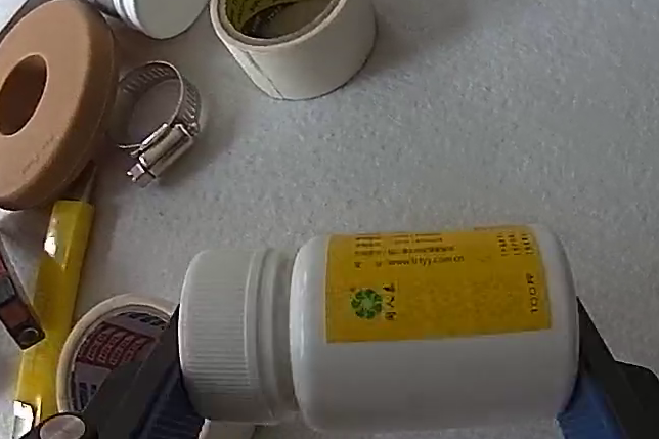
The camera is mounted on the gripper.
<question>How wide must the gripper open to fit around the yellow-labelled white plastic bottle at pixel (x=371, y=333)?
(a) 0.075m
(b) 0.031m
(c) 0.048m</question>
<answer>b</answer>
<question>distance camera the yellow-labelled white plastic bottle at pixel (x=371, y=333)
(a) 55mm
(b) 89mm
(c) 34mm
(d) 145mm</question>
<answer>b</answer>
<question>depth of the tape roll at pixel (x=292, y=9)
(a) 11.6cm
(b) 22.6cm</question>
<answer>b</answer>
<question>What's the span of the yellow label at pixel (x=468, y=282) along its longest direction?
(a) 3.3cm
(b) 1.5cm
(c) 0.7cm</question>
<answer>a</answer>
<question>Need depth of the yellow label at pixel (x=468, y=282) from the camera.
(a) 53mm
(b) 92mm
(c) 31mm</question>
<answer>b</answer>
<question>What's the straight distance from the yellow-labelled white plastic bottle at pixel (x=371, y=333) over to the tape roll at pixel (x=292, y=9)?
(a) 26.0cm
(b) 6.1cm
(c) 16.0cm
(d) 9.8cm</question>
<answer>c</answer>
